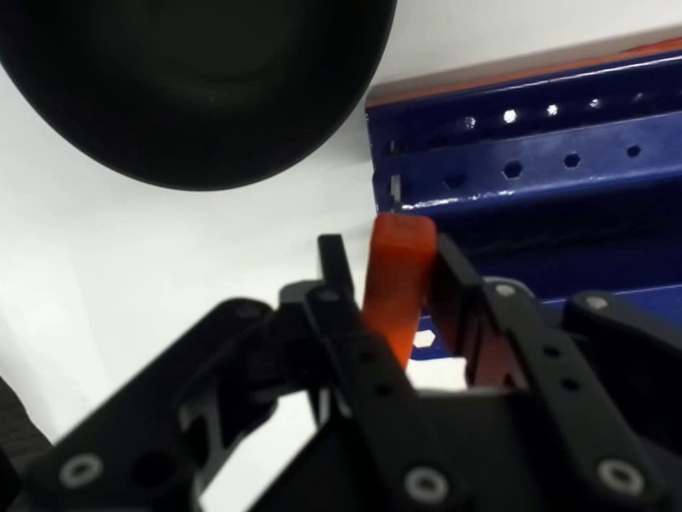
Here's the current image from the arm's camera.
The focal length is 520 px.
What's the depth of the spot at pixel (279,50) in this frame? 28.5 cm.
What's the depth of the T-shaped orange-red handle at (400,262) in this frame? 15.1 cm.
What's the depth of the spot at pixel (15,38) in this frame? 23.8 cm.
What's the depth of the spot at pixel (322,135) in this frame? 24.6 cm.
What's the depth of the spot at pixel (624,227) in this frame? 30.2 cm.
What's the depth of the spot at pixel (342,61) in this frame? 25.5 cm.
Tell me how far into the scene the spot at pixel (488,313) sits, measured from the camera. 11.8 cm.
